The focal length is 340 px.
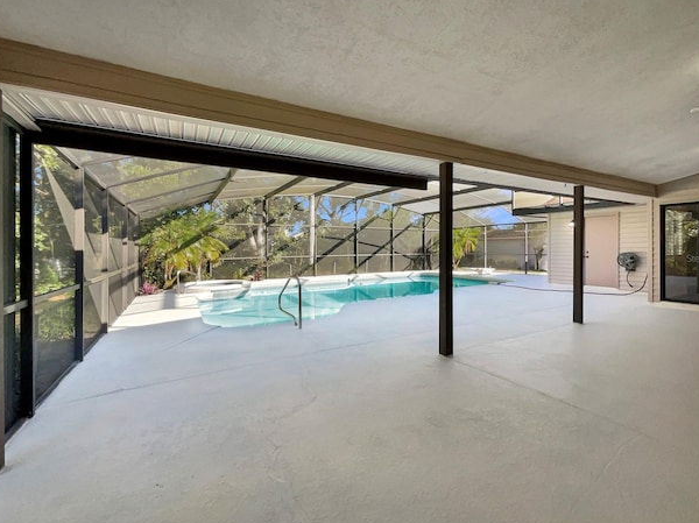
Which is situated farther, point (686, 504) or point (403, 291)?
point (403, 291)

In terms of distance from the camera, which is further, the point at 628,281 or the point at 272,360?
the point at 628,281

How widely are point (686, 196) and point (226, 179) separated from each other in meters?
10.3

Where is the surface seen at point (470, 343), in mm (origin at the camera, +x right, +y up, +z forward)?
(1677, -1130, 4699)

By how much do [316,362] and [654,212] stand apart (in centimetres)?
872

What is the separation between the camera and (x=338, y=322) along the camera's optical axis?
6.09 metres

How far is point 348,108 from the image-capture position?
10.3 feet

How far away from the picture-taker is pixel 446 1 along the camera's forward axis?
200 cm

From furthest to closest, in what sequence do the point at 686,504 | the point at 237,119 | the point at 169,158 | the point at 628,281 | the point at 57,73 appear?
the point at 628,281 → the point at 169,158 → the point at 237,119 → the point at 57,73 → the point at 686,504

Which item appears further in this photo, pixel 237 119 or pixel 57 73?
pixel 237 119

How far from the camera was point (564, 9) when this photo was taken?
7.04ft

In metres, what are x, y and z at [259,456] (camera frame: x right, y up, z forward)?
(-0.58, -1.25, 2.23)

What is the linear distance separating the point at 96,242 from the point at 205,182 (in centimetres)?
307

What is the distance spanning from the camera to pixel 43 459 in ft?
7.35

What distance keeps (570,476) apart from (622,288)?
33.9 ft

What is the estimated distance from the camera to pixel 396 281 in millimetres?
13786

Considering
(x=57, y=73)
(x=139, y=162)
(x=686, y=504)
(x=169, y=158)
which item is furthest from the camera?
(x=139, y=162)

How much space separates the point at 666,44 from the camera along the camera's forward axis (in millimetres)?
2598

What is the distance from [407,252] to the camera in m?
16.4

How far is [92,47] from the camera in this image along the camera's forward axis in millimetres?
2116

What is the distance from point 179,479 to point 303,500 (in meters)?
0.77

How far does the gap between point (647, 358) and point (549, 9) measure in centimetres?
404

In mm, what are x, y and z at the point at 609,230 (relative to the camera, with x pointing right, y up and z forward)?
(7933, 960, 10163)
